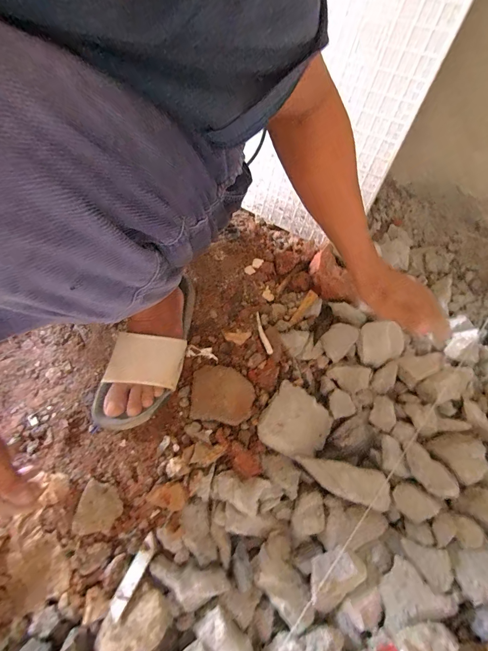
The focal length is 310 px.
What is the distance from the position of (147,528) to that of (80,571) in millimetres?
93

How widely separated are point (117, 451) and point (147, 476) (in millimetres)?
56

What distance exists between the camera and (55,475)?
0.409 m

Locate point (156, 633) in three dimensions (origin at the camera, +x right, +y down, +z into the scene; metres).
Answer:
(-0.095, 0.334, 0.332)

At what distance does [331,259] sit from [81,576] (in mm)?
587

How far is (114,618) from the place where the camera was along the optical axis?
344 mm

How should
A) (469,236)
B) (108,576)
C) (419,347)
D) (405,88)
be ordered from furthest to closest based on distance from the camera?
(469,236) > (419,347) > (405,88) > (108,576)

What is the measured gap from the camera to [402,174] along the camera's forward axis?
63.5 centimetres

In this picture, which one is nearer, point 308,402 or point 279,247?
point 308,402

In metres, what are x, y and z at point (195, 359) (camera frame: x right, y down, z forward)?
(-0.077, 0.054, 0.486)

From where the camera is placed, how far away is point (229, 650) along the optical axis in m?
0.334

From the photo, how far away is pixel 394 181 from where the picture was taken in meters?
0.653

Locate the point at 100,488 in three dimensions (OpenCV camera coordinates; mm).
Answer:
(-188, 214, 401)

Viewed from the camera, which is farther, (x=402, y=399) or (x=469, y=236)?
(x=469, y=236)

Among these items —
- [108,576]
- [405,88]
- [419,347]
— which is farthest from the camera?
[419,347]

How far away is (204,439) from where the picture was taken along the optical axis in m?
0.425

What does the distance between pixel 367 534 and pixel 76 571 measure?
1.191 feet

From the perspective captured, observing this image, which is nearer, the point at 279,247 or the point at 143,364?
the point at 143,364

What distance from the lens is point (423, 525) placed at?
0.386m

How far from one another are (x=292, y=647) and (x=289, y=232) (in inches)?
24.32

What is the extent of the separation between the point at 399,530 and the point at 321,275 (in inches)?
15.34

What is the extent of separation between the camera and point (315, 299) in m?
0.542

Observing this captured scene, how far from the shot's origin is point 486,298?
61.6 cm
